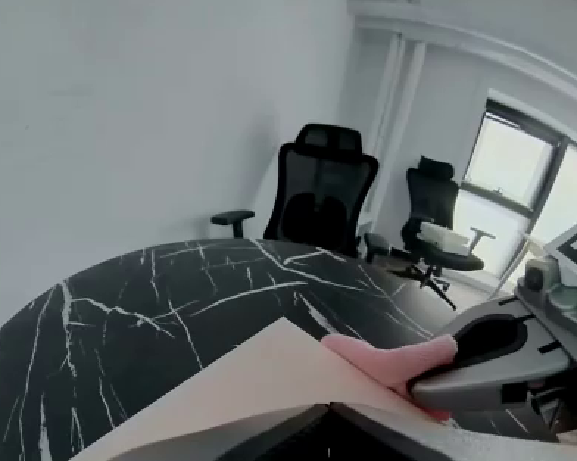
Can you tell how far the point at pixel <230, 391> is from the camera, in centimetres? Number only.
12.5
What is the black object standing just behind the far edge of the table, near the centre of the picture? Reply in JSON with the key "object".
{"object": "office chair"}
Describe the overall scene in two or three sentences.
The view looks across a dark, rounded tabletop with white marble-like veins, in a room with pale walls. A pale flat sheet or panel lies at the front, and a grey device with a pink, fabric-like piece reaches in from the right. Office furniture and bright window panes are visible in the background.
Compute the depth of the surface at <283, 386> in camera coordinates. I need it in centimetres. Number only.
12.9
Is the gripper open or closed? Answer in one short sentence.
It isn't clear from this view whether the gripper is open or closed.
